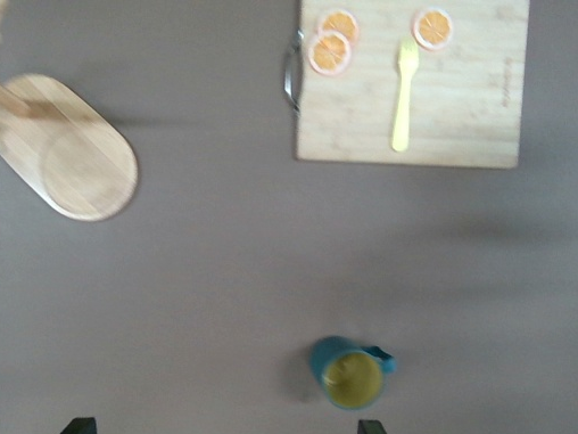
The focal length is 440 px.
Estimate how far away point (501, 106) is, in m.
0.637
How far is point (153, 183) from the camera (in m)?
0.620
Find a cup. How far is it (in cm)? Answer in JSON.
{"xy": [348, 370], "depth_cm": 63.5}
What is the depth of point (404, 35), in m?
0.615
